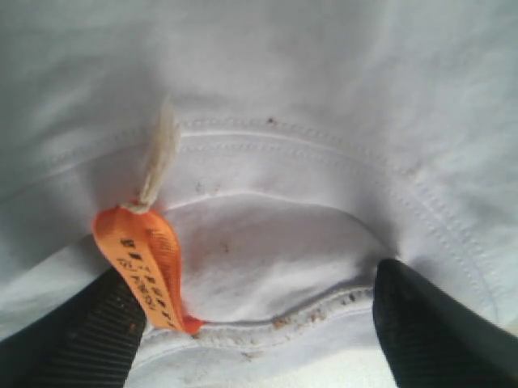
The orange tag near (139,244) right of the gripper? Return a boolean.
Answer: False
